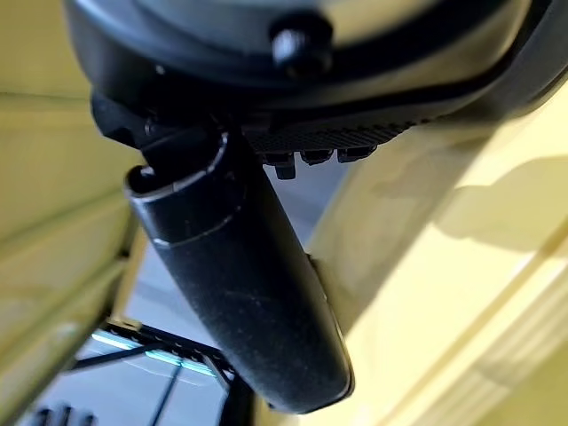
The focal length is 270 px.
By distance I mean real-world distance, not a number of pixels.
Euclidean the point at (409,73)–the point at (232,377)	82.6 centimetres
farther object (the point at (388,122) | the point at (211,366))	the point at (211,366)
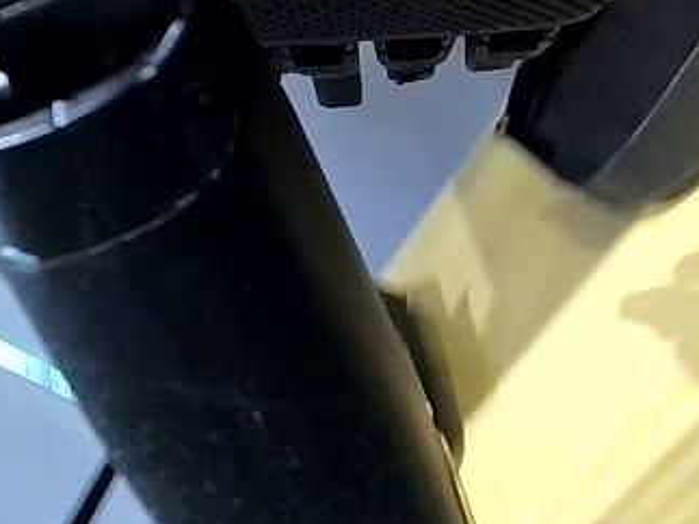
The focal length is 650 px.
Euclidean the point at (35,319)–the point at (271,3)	4.1 centimetres
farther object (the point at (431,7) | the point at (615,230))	the point at (615,230)
